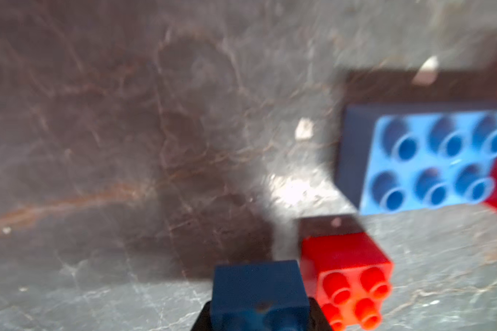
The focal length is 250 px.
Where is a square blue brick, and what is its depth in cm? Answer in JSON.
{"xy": [259, 295], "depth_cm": 8.2}
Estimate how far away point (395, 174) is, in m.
0.079
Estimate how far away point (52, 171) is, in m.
0.078
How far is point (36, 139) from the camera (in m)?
0.073
